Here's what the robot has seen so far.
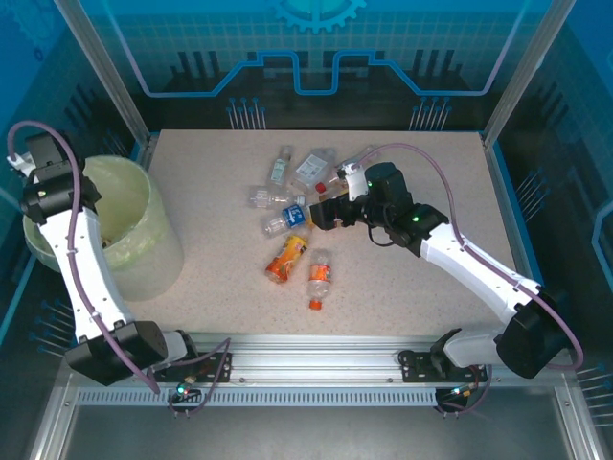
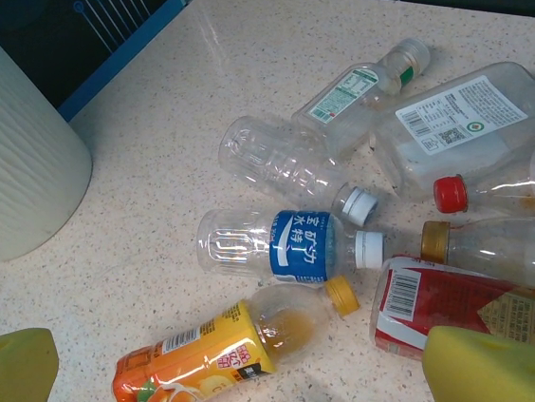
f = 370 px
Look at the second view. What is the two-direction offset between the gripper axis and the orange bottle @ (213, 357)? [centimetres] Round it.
The offset is 2 cm to the left and 15 cm down.
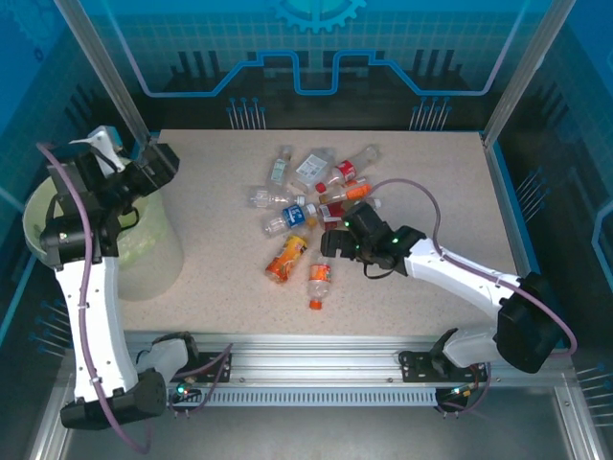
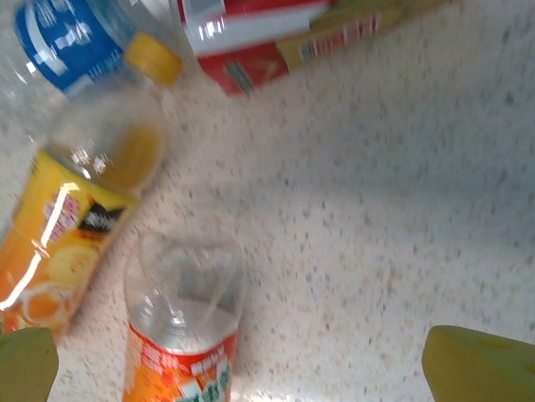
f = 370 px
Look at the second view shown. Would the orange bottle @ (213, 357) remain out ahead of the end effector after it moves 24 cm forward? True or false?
False.
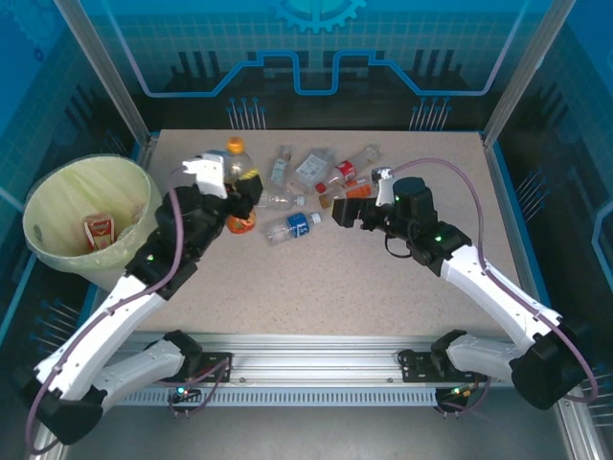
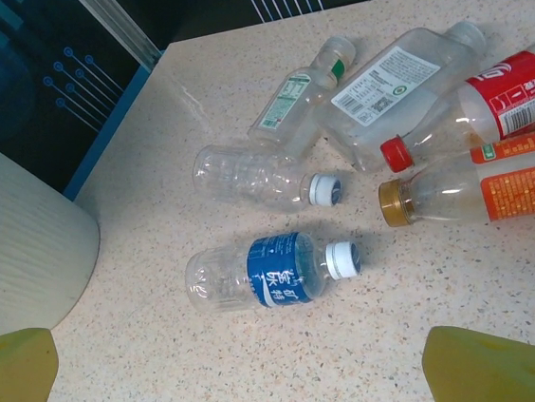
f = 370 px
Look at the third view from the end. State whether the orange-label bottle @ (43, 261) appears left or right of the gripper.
Left.
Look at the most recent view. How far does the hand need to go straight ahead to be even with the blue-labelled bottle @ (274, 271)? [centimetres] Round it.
About 19 cm.
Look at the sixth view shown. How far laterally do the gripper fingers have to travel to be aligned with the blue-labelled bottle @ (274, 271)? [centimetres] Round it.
3 cm to the right, approximately.
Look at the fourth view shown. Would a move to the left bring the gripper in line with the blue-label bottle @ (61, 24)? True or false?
True.
